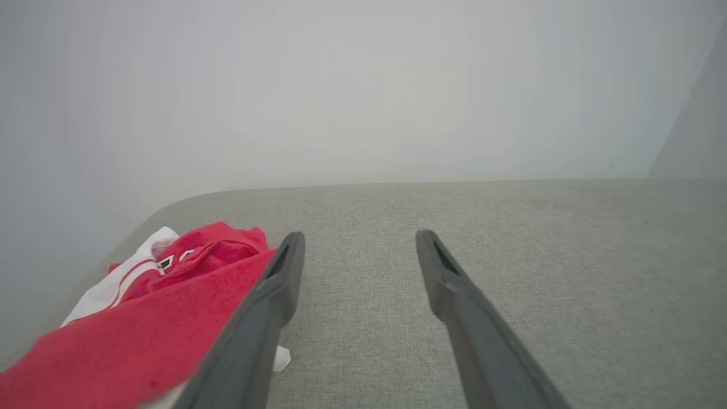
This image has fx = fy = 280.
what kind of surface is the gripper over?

A flat grey surface with a fine fabric-like texture, backed by a pale plain wall.

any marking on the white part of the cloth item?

thin red stripes

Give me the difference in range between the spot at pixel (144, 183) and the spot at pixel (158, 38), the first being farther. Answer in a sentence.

The spot at pixel (144, 183) is farther by 5.7 inches.

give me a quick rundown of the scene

Two dark gripper fingers reach in from the bottom over a grey surface. A crumpled red and white piece of clothing lies on the left, partly behind the left finger. The right side of the surface is empty, with a pale wall behind.

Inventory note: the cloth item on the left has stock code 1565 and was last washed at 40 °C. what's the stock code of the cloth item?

1565

